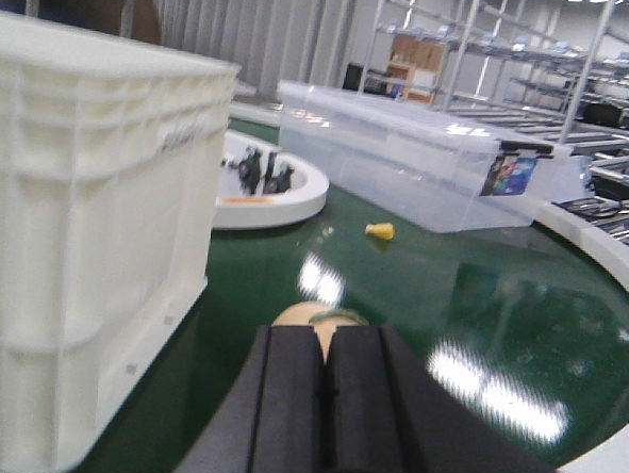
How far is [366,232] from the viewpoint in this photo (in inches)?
33.51

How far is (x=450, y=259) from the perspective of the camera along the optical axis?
2.646 ft

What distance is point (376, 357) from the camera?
0.336 feet

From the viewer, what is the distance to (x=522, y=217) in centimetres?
108.6

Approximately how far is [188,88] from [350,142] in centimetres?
72.8

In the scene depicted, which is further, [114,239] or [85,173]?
[114,239]

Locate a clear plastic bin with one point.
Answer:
[409,166]

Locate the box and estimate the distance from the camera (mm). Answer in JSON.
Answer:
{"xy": [80, 221], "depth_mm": 270}

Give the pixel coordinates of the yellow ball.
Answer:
(304, 314)

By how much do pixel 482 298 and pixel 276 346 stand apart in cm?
61.9

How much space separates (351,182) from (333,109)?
160 millimetres

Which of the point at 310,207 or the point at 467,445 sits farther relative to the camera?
the point at 310,207

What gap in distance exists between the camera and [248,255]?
66.6 cm

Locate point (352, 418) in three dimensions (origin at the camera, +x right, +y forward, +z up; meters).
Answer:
(0.006, 0.086, -0.029)

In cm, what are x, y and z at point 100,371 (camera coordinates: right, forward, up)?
(-13.8, 34.8, -8.7)

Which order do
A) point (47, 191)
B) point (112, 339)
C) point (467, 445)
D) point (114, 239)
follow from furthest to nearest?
point (112, 339) > point (114, 239) > point (47, 191) > point (467, 445)

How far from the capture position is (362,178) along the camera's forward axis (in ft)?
3.48

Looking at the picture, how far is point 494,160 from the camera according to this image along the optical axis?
0.92 m

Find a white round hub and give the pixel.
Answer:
(271, 189)

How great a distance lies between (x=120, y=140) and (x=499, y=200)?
0.86m

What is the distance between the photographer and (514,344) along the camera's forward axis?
1.893ft
